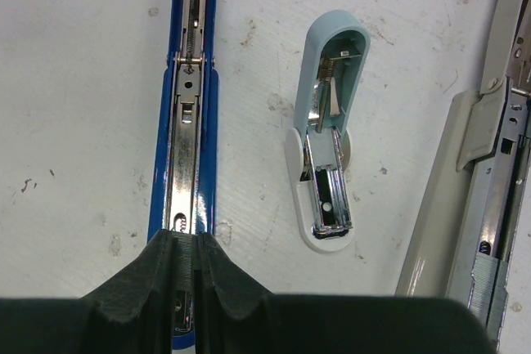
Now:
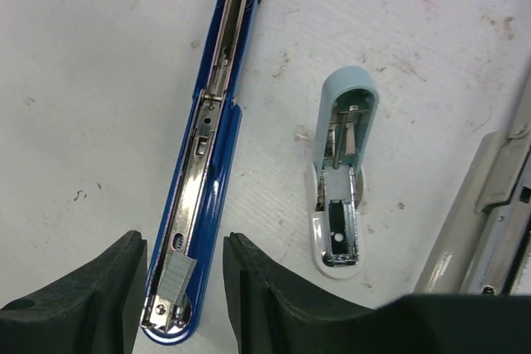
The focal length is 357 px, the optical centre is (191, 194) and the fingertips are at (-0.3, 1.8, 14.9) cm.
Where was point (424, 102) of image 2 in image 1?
[394, 66]
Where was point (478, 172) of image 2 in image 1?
[454, 132]
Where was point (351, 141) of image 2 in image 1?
[334, 100]
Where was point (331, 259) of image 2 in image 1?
[322, 231]
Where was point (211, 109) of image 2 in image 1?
[191, 73]
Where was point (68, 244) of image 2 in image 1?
[17, 244]
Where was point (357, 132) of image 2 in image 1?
[342, 87]
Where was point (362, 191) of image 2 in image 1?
[349, 155]
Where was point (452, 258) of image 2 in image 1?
[440, 220]
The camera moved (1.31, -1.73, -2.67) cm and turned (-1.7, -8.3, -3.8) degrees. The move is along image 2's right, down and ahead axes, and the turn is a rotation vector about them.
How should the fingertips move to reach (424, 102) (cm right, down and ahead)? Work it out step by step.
In image 1: (394, 66)
Lens distortion: small
Without the rotation = (394, 66) rotated by (1.7, 8.3, 3.8) degrees = (482, 57)
Parallax in x = 482 − 424 = 58 px
Pixels from centre = 482 − 191 = 291 px
Depth = (focal length × move right − pixels from centre × move ahead) ÷ parallax = (357 × 1.31 − 291 × (-2.67)) ÷ 58 = (467.67 − (-776.97)) ÷ 58 = 1244.64 ÷ 58 = 21.5 cm
Right of the camera ≈ 14.3 cm
Down from the camera ≈ -5.6 cm
From the fingertips = (right, down, depth) − fingertips = (14.3, -5.6, 21.5) − (-0.3, 1.8, 14.9) = (14.6, -7.4, 6.6) cm
Between the fingers? no
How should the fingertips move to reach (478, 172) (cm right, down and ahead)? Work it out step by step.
In image 1: (454, 132)
Lens distortion: small
Without the rotation = (454, 132) rotated by (1.7, 8.3, 3.8) degrees = (550, 134)
Parallax in x = 550 − 478 = 72 px
Pixels from centre = 550 − 191 = 359 px
Depth = (focal length × move right − pixels from centre × move ahead) ÷ parallax = (357 × 1.31 − 359 × (-2.67)) ÷ 72 = (467.67 − (-958.53)) ÷ 72 = 1426.2 ÷ 72 = 19.8 cm
Right of the camera ≈ 16.2 cm
Down from the camera ≈ -1.2 cm
From the fingertips = (right, down, depth) − fingertips = (16.2, -1.2, 19.8) − (-0.3, 1.8, 14.9) = (16.5, -3.0, 4.9) cm
Between the fingers? no
